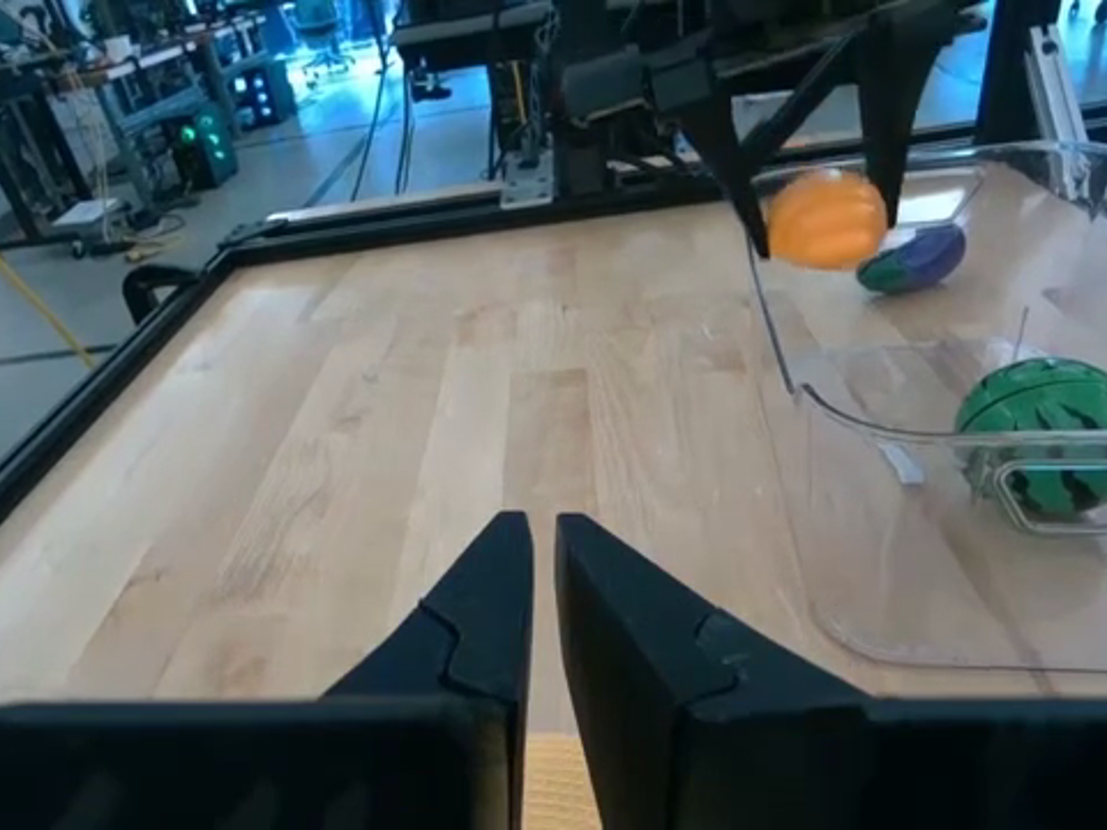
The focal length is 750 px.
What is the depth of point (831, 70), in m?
0.640
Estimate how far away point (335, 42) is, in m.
4.880
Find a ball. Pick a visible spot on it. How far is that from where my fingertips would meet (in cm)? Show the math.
Where the fingertips would meet: at (548, 552), depth ≈ 11.0 cm
Ball: at (829, 210), depth ≈ 28.5 cm
Forward = object depth − fingertip depth = 28.5 − 11.0 = 17.5 cm
Right of the fingertips ≈ 12.4 cm
Down from the fingertips ≈ -10.0 cm
Total distance = √(forward² + right² + down²) = √(17.5² + 12.4² + (-10.0)²) = 23.7 cm
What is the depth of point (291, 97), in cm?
483.5
